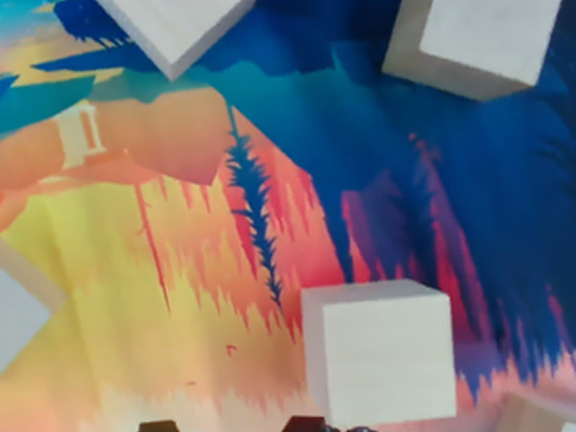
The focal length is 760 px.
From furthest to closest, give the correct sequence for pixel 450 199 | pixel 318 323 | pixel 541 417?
pixel 450 199 > pixel 541 417 > pixel 318 323

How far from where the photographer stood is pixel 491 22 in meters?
0.362

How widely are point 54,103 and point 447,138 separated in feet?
0.693

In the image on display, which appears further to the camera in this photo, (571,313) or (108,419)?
(571,313)

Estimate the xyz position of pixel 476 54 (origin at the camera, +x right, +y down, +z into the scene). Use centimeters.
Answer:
(8.7, -7.5, 36.1)

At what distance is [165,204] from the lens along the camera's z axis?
40.1 cm

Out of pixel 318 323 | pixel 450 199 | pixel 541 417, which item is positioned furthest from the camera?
pixel 450 199

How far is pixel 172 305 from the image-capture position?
0.402 meters

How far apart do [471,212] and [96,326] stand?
0.699 ft

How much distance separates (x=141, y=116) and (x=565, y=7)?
239 mm

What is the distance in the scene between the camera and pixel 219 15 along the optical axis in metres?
0.344

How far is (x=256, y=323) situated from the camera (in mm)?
410

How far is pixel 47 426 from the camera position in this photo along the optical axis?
1.289 feet

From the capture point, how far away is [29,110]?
38.8 cm

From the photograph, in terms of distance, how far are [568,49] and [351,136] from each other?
130mm

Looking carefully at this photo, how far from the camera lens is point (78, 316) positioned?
394mm

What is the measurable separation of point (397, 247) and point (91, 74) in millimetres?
188

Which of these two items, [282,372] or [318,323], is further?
[282,372]

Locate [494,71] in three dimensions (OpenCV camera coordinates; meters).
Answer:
(0.096, -0.067, 0.363)

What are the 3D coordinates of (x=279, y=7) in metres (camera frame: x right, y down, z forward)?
(-0.005, -0.110, 0.405)

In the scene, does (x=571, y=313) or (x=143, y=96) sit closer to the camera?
(x=143, y=96)

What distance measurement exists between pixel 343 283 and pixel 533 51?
0.492 ft

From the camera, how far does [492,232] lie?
42.8 centimetres
